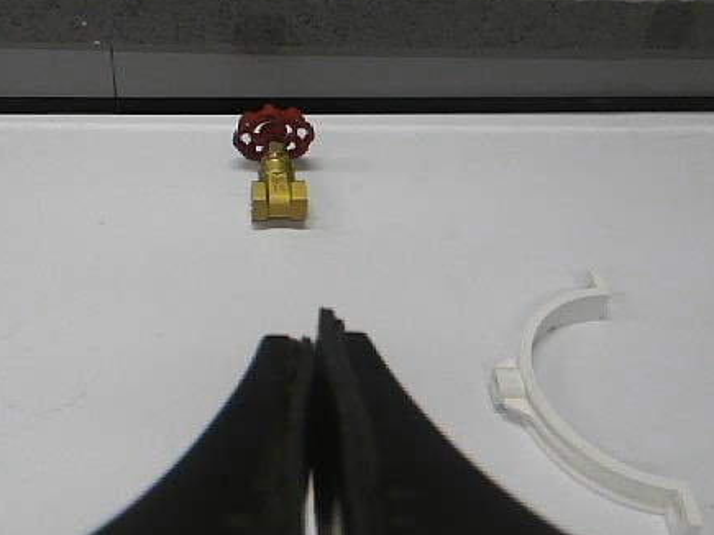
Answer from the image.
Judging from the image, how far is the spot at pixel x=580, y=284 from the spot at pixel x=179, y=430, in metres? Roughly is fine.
0.24 m
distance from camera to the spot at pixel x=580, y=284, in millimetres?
479 mm
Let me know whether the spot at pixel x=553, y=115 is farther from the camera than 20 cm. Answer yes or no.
yes
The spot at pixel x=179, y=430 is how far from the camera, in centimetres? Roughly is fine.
38 cm
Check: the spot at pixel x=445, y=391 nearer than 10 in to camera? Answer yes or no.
no
